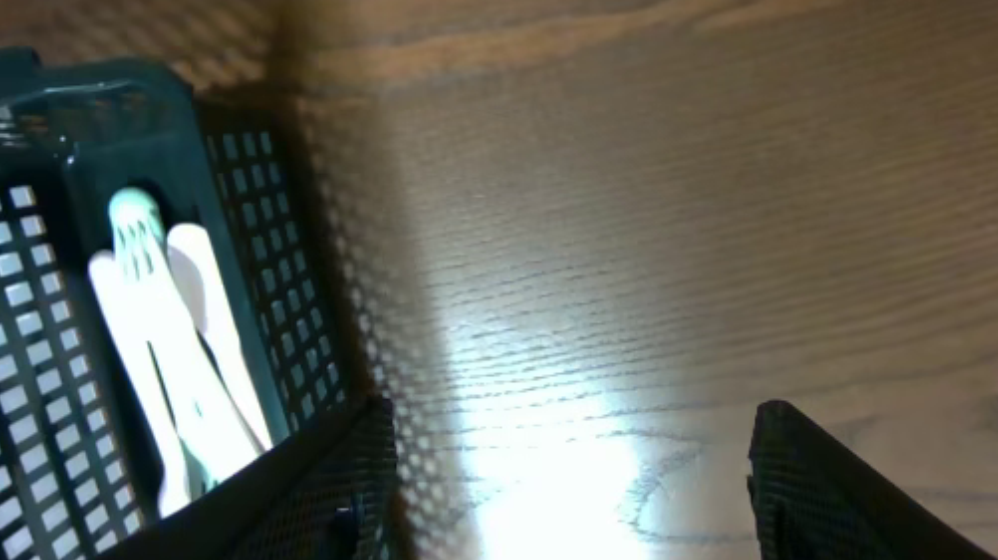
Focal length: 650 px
<question>Find: distance between gripper tips and the black basket at (52,134). [cm]</question>
<answer>24.8 centimeters.</answer>
